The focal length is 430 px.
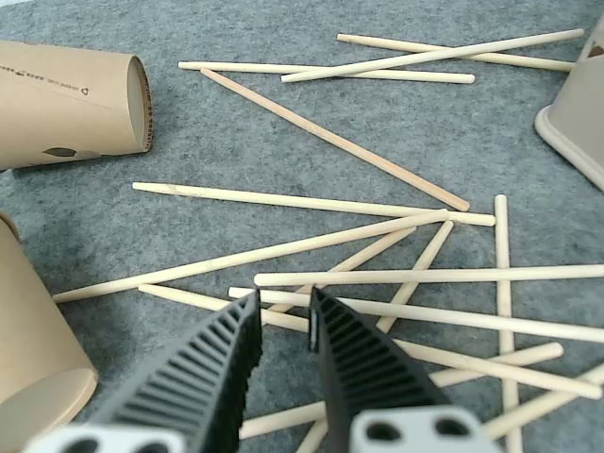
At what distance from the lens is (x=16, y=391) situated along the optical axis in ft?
0.44

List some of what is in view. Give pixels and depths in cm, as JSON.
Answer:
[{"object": "scattered chopsticks", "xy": [312, 203], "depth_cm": 21.5}]

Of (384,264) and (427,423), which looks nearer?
(427,423)

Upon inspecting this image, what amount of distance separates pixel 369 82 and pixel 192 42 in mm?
117

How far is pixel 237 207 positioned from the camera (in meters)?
0.22

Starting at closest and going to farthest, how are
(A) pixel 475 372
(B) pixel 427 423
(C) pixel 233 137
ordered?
(B) pixel 427 423
(A) pixel 475 372
(C) pixel 233 137

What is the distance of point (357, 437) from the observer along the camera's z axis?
7.0 centimetres

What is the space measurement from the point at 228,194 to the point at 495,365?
142 mm

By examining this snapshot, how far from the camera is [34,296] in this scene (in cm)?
16.4

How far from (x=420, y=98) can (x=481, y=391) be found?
0.16 meters

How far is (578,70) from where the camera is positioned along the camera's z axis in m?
0.21

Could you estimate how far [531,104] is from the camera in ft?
0.80

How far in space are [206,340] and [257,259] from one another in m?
0.10

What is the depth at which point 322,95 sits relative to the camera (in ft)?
0.82

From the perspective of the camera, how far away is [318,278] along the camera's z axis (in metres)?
0.19

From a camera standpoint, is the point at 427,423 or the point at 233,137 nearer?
the point at 427,423

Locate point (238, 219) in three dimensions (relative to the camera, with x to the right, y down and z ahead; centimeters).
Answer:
(-2.7, -0.1, 21.8)

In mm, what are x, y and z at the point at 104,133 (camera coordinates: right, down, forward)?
(-93, -43, 214)
